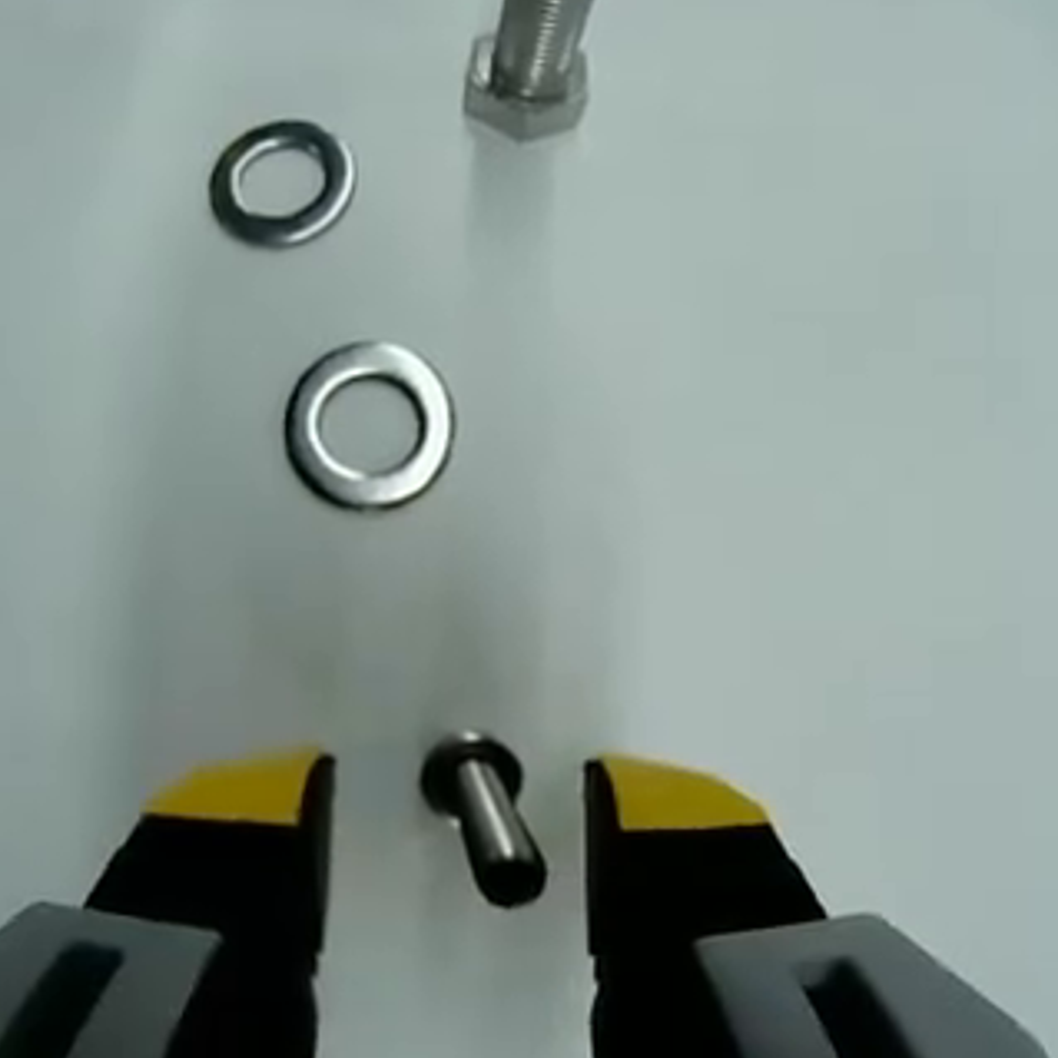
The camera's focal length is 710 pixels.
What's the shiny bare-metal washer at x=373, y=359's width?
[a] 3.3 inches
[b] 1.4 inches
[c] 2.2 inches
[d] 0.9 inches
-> [b] 1.4 inches
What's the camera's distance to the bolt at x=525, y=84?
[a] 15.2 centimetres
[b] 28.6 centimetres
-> [a] 15.2 centimetres
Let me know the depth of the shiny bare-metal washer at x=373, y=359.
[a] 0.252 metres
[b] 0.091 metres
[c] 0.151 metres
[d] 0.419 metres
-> [c] 0.151 metres
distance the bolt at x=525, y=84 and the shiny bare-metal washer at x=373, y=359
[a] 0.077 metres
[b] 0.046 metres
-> [a] 0.077 metres
